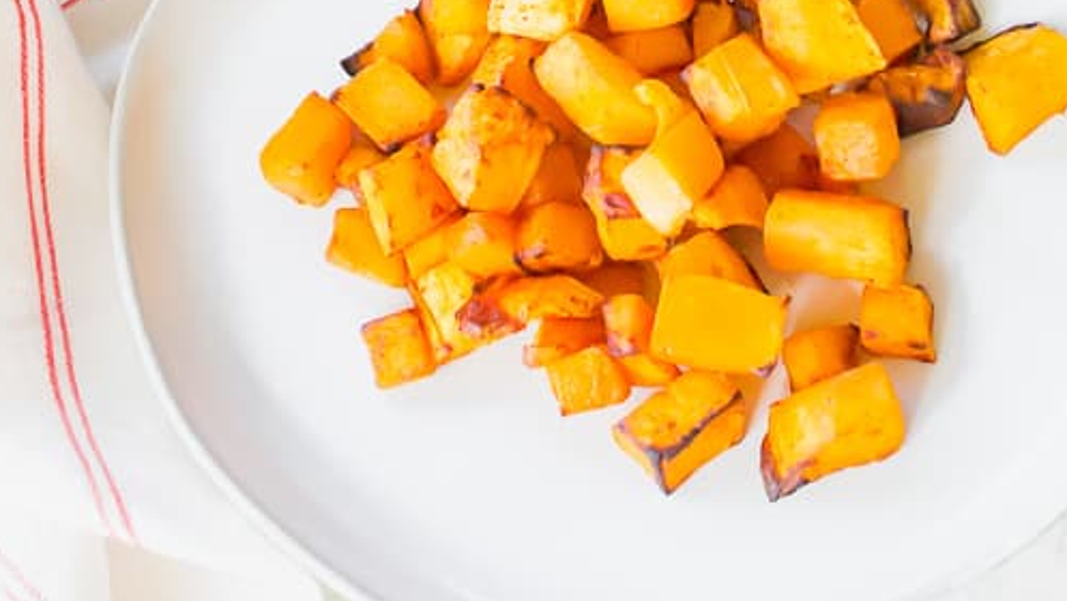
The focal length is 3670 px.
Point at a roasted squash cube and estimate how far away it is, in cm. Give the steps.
Position in the image: (673, 162)
Edges: (668, 235), (673, 91)
Size in the image = √((673 - 668)² + (235 - 91)²) = 144 px
Physical size ≈ 3.0 cm
Depth = focal length · physical size / size in the image = 3670 · 3.0 / 144 = 76.5 cm
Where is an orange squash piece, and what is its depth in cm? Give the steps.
Position in the image: (838, 237)
Edges: (765, 226), (911, 247)
Size in the image = √((911 - 765)² + (247 - 226)²) = 148 px
Physical size ≈ 3.0 cm
Depth = focal length · physical size / size in the image = 3670 · 3.0 / 148 = 74.4 cm
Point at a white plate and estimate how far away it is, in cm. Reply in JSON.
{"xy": [492, 426], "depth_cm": 77.2}
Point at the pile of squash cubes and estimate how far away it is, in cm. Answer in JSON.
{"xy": [662, 140], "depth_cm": 75.5}
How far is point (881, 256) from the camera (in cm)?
75.3
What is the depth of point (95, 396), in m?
0.782
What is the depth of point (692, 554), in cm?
75.2
